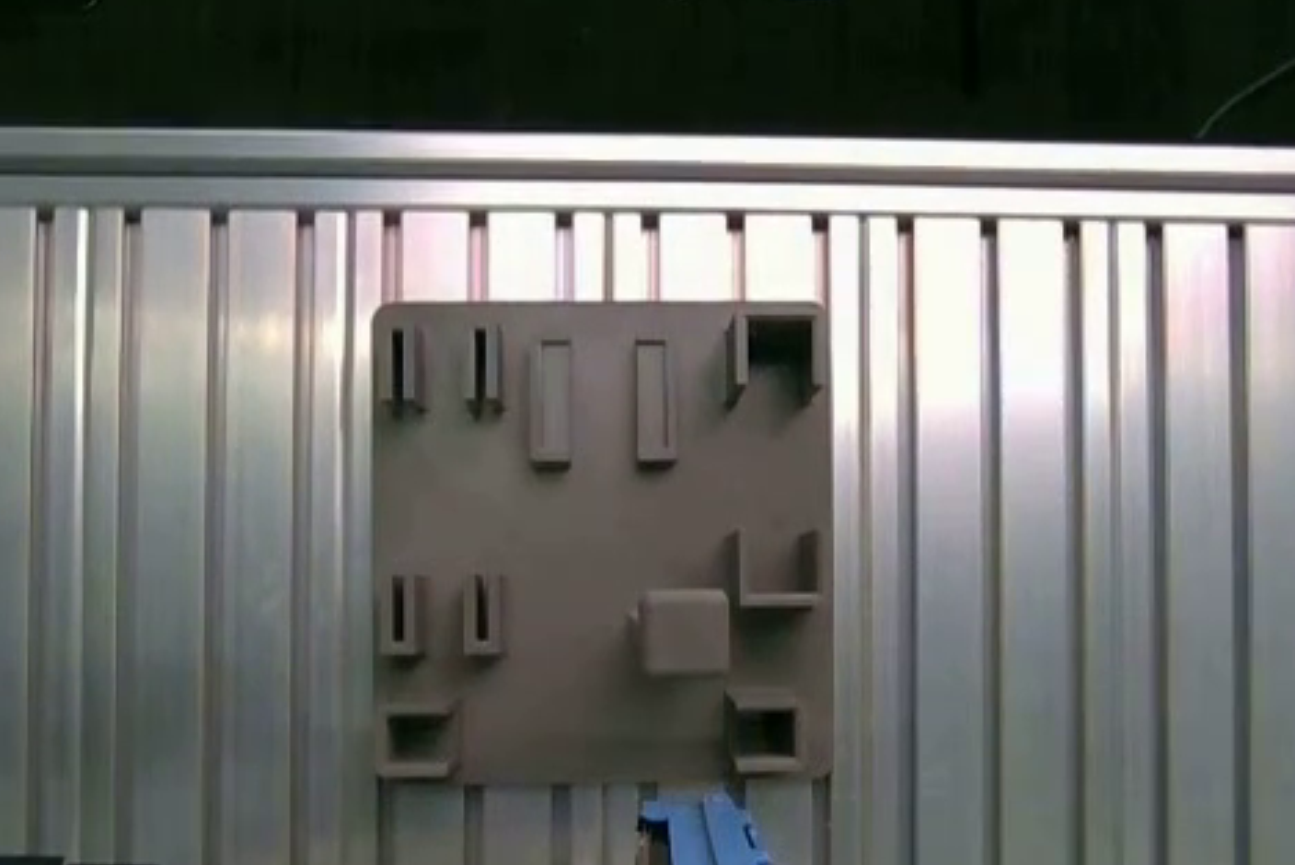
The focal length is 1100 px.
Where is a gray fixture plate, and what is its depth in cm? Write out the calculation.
Position in the image: (575, 476)
Edges: (603, 305), (603, 780)
Size in pixels = 780 - 305 = 475 px
Real size ≈ 21.4 cm
Depth = focal length × real size / size in pixels = 1100 × 21.4 / 475 = 49.6 cm
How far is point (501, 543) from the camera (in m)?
0.49
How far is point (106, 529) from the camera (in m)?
0.49
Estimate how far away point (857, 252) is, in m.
0.51
